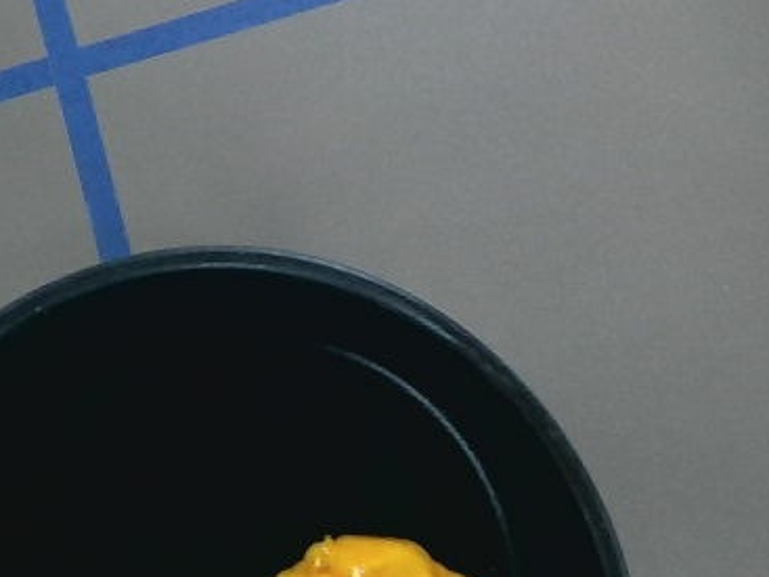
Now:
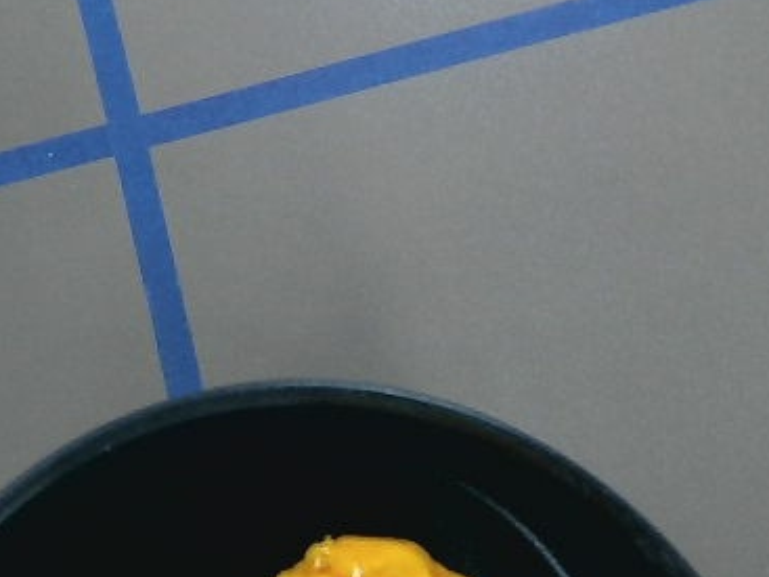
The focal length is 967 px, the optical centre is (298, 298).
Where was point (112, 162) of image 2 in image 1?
[53, 91]
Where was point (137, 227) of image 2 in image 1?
[77, 148]
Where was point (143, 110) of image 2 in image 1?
[80, 43]
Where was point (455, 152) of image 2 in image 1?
[361, 72]
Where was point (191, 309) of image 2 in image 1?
[128, 220]
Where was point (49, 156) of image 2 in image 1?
out of view
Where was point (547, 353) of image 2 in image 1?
[445, 248]
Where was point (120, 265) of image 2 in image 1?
[63, 183]
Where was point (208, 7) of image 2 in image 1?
out of view
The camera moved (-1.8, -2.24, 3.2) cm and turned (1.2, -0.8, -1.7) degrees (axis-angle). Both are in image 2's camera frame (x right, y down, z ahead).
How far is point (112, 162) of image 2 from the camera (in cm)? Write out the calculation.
Match in image 1: (53, 91)
Lens distortion: small
Corrected for the turn = (53, 91) rotated by (-1.2, 0.8, 1.7) degrees = (74, 106)
Shift in y = 106 - 162 = -56 px
Pixels from centre = 106 - 298 = -192 px
Depth = (focal length · move down - pixels from centre · move ahead) / shift = (967 · (-2.24) - (-192) · 3.2) / (-56) = (-2166.08 - (-614.4)) / (-56) = -1551.68 / (-56) = 27.7 cm
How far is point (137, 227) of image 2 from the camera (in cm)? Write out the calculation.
Match in image 1: (77, 148)
Lens distortion: small
Corrected for the turn = (77, 148) rotated by (-1.2, 0.8, 1.7) degrees = (96, 163)
Shift in y = 163 - 227 = -64 px
Pixels from centre = 163 - 298 = -135 px
Depth = (focal length · move down - pixels from centre · move ahead) / shift = (967 · (-2.24) - (-135) · 3.2) / (-64) = (-2166.08 - (-432)) / (-64) = -1734.08 / (-64) = 27.1 cm
